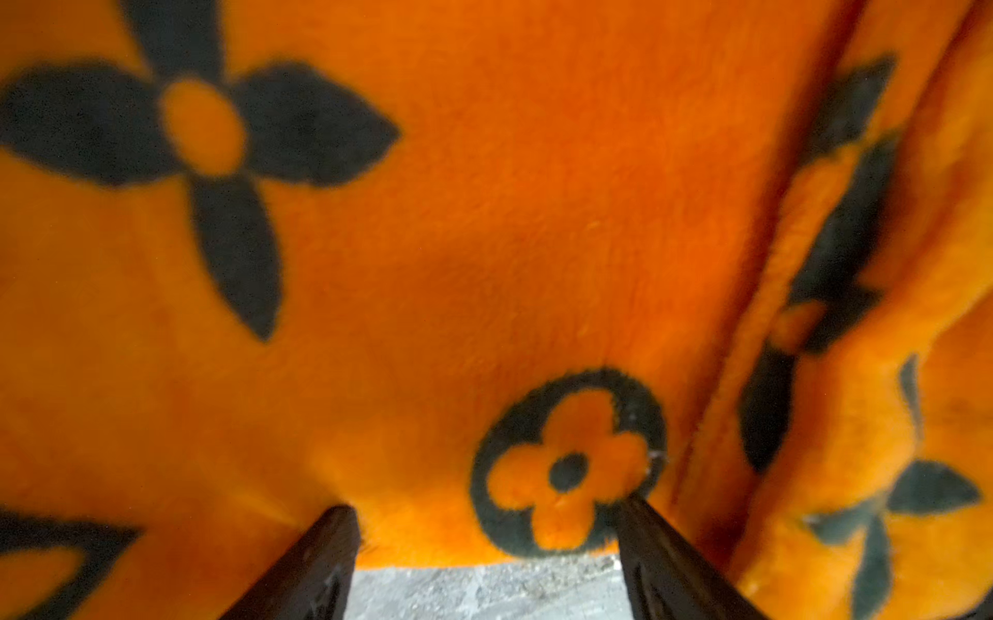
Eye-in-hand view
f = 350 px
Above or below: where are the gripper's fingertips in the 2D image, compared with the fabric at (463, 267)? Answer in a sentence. The gripper's fingertips appear below the fabric at (463, 267) in the 2D image.
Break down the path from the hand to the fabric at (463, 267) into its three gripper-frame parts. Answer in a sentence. Along the gripper's own axes, the fabric at (463, 267) is offset from the fingertips by 0.6 centimetres to the left, 6.5 centimetres up and 0.1 centimetres forward.
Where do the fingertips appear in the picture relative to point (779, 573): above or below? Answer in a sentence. In the picture, the fingertips are above point (779, 573).
